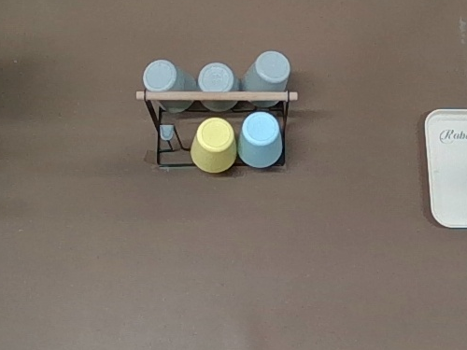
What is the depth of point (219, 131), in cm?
94.9
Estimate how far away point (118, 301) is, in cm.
103.0
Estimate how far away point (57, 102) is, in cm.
114.6
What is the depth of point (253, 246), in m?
1.061
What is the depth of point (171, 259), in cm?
105.0
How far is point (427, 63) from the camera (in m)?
1.174
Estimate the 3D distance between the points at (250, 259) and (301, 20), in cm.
48.0
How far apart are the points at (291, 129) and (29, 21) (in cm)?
56.1
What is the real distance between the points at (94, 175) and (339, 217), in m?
0.445
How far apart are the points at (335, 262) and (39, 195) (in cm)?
53.6
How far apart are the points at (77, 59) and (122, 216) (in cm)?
32.9
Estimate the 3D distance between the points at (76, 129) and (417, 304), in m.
0.682
